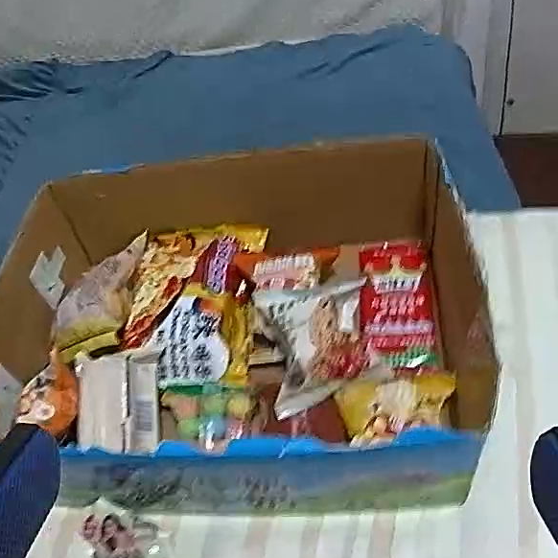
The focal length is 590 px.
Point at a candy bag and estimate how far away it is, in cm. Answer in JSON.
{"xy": [374, 408], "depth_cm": 37.8}
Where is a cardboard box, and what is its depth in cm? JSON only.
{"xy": [369, 188], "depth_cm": 47.7}
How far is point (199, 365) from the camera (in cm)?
43.4
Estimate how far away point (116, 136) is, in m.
1.353
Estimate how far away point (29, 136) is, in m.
1.405
